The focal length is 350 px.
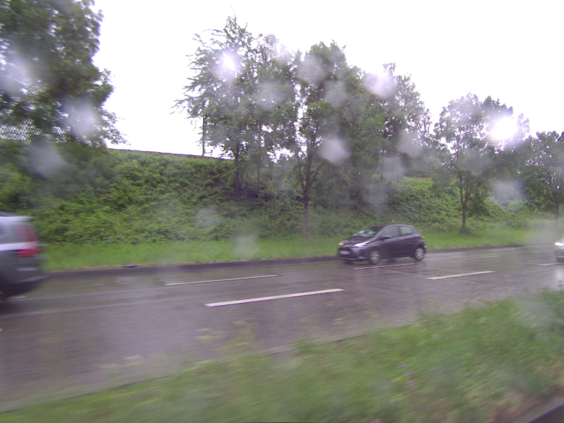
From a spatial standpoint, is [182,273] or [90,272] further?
[182,273]

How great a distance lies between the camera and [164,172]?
25244mm

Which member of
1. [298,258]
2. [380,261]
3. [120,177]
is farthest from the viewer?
[120,177]

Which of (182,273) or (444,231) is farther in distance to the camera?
(444,231)

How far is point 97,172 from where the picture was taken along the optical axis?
14.1 m

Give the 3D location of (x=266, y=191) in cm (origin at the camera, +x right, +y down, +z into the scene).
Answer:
(-120, -147, 2668)

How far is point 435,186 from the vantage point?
24778 mm

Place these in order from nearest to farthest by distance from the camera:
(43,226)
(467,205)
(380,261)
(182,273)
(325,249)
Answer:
(43,226) < (182,273) < (380,261) < (325,249) < (467,205)

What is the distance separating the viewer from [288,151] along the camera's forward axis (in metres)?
20.5

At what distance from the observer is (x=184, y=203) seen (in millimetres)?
22340

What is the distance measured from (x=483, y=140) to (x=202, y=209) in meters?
19.8

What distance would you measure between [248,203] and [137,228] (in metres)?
8.49

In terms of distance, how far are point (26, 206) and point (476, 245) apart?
2499 cm

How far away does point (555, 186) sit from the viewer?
32.5 m

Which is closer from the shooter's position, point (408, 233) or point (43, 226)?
point (43, 226)

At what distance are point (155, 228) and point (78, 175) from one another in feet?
18.6

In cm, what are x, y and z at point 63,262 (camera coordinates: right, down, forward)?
(-376, 85, 600)

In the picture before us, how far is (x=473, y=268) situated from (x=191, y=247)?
1054 centimetres

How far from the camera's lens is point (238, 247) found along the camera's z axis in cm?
1462

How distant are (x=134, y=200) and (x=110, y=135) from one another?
12.7 feet

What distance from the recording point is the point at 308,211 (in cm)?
2405

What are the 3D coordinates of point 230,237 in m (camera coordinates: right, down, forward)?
(-2.83, 1.36, 18.95)

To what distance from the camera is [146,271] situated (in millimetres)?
11576
